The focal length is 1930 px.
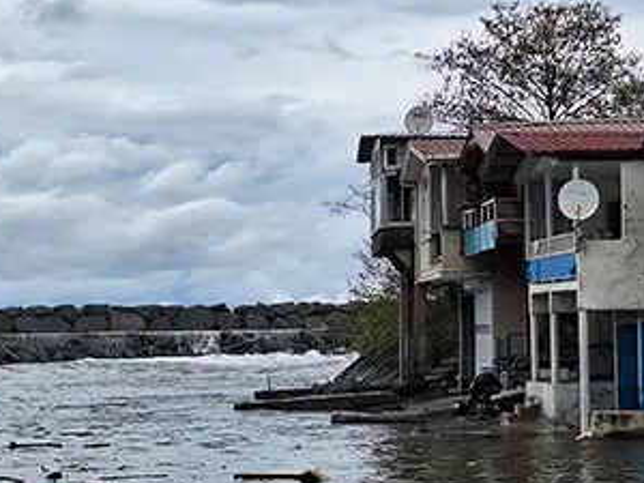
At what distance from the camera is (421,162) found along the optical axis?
155 ft

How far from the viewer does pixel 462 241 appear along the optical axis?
45.9 metres

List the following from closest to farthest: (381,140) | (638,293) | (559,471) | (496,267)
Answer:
(559,471) → (638,293) → (496,267) → (381,140)

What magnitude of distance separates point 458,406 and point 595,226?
6.20 metres

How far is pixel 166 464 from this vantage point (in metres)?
32.5

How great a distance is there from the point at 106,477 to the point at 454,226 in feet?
58.6

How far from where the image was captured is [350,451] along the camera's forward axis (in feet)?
111

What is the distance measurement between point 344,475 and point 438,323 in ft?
82.5

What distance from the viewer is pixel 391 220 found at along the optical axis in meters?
52.5

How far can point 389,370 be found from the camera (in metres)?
55.8

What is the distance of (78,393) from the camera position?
62.9m

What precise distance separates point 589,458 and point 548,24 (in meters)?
28.6

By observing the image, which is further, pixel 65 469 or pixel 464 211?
pixel 464 211

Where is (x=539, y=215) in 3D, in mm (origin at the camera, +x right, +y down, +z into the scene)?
(4535, -535, 40260)

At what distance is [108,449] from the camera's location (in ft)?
120

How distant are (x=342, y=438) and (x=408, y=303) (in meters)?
15.6

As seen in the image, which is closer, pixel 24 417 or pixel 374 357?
pixel 24 417

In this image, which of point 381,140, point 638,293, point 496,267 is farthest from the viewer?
point 381,140

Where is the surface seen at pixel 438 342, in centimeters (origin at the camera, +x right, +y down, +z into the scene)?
(326, 281, 5375)

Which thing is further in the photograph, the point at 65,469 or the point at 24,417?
the point at 24,417

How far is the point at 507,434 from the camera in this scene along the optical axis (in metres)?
36.3

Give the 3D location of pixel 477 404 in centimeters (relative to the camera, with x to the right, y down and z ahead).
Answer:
(333, 349, 4124)

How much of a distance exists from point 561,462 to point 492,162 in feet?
34.7
